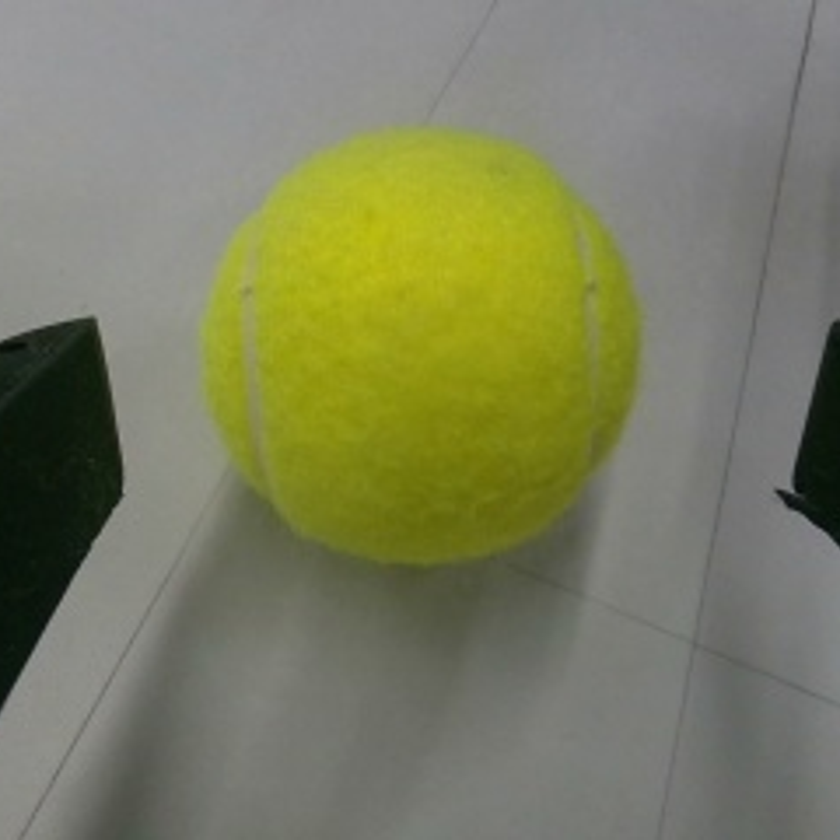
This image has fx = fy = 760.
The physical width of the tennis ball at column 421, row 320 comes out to 0.059 m.
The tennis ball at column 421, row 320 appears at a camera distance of 0.089 m.
